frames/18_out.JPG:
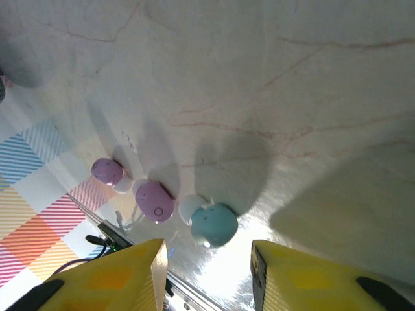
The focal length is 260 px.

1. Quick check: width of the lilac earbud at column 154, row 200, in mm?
15 mm
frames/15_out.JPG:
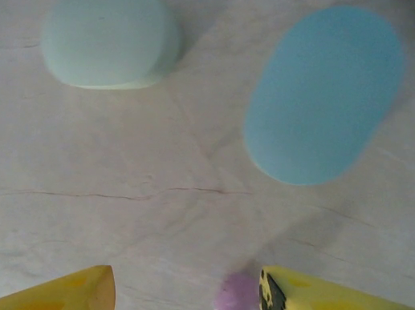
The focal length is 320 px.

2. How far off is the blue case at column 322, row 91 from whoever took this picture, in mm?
100 mm
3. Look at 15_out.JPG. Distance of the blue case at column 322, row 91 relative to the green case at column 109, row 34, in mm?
81 mm
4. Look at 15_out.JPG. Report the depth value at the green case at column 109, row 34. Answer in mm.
123 mm
